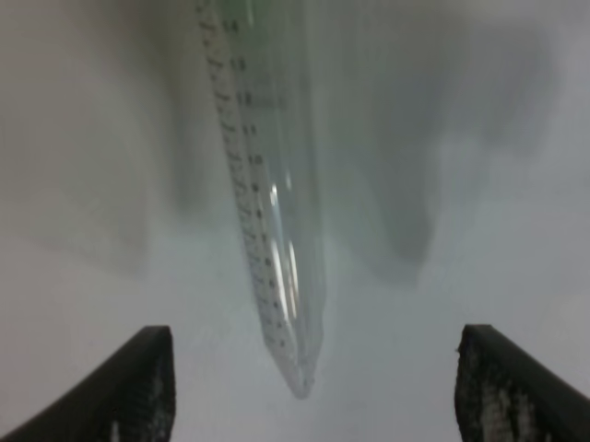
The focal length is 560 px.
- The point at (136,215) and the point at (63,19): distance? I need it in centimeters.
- Best guess: 4.9 cm.
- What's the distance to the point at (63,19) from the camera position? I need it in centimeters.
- Around 12.1 cm.
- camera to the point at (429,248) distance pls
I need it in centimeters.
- Approximately 15.0 cm.
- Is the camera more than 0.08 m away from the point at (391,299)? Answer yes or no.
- Yes.
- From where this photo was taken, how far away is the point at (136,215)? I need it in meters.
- Close to 0.146 m.
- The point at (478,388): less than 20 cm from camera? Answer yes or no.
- Yes.
